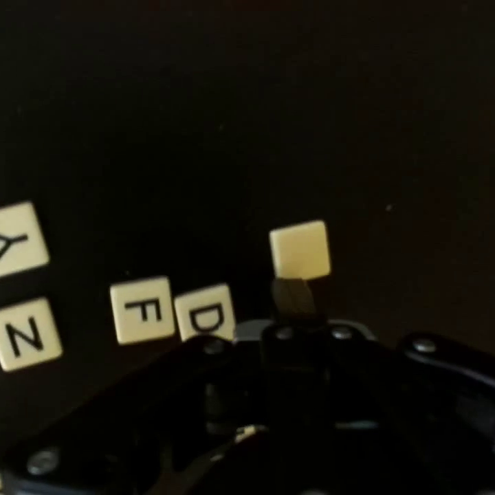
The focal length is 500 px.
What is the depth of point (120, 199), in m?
0.157
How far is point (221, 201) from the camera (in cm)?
16.3
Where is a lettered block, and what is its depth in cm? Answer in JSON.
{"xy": [23, 331], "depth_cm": 15.9}
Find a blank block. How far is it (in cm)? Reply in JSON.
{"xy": [300, 249], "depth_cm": 17.2}
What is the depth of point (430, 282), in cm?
18.5
